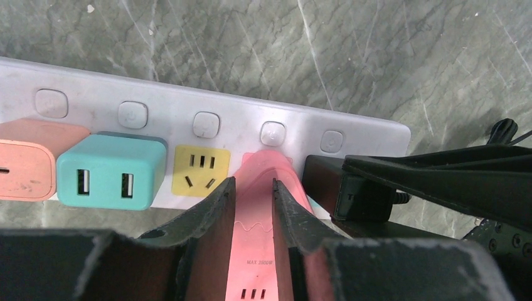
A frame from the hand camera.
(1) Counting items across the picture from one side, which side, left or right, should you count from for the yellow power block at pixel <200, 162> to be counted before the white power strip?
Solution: Right
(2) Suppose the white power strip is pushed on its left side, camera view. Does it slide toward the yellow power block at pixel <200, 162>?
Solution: Yes
